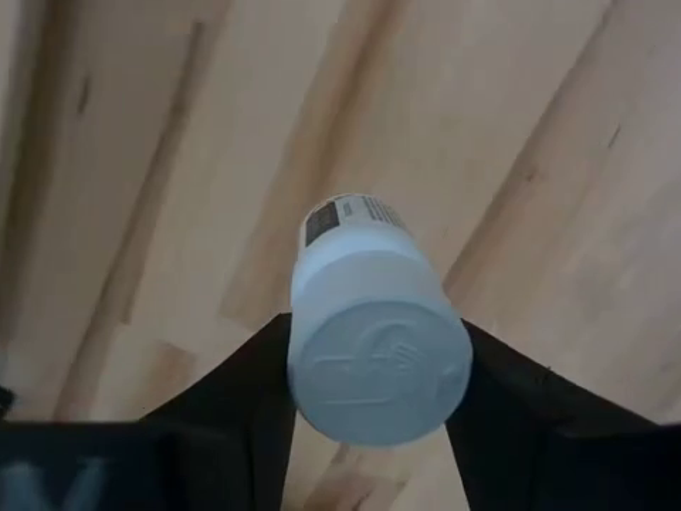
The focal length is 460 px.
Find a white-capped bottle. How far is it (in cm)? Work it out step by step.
Location: (369, 337)
Opposite edges: (292, 316), (463, 326)
Span in the image = √((463 - 292)² + (326 - 316)²) = 171 px
Real span ≈ 3.1 cm
Distance = focal length × real span / span in the image = 460 × 3.1 / 171 = 8.3 cm
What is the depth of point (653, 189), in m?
0.198
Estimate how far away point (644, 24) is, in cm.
17.6
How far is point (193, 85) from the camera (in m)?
0.194
